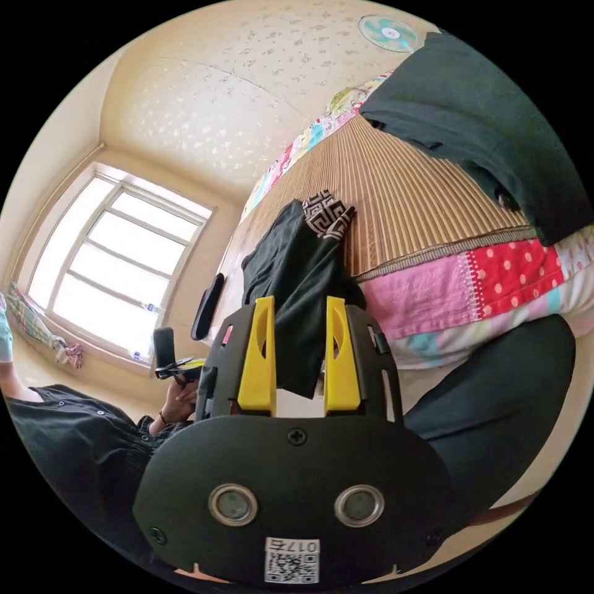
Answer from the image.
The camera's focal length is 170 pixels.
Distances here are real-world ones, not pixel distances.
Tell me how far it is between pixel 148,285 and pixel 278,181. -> 1536 millimeters
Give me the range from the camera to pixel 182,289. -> 1440 millimeters
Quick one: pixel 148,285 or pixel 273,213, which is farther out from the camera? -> pixel 148,285
